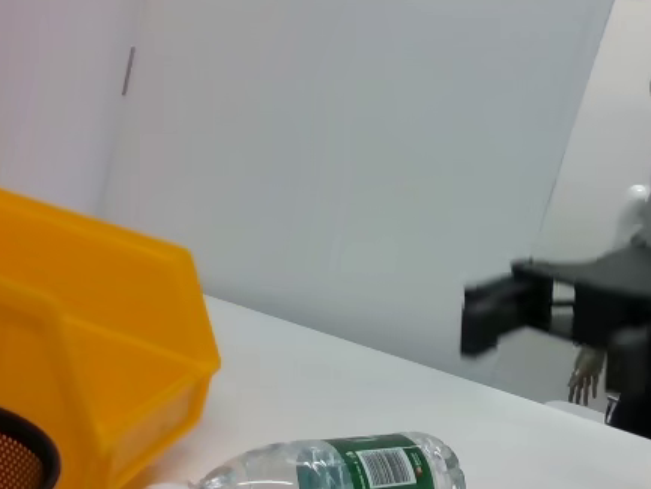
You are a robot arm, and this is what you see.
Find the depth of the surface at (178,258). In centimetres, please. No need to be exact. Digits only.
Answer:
53
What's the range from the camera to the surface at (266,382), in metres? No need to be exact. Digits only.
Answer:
0.68
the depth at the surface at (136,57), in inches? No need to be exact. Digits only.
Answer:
34
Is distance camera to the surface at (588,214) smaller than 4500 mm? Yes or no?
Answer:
yes
